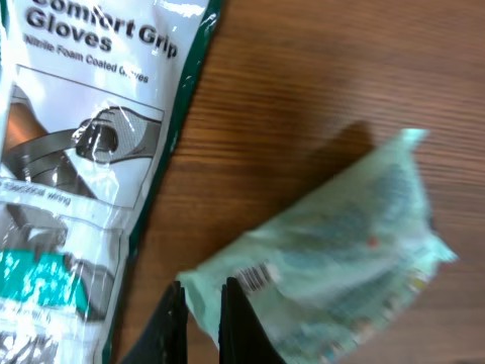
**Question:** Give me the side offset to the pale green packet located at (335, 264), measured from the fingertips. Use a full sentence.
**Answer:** With respect to the gripper tips, the lateral displacement of the pale green packet located at (335, 264) is 0.056 m to the right.

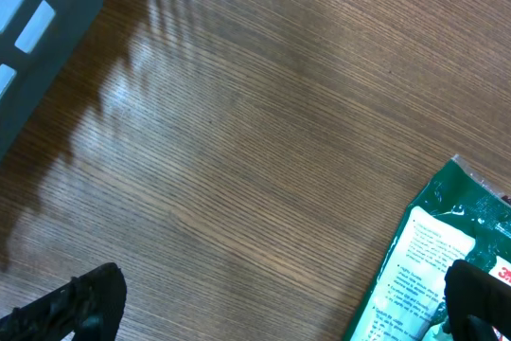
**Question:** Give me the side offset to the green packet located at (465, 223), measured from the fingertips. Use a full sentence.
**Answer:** With respect to the gripper tips, the lateral displacement of the green packet located at (465, 223) is 0.134 m to the right.

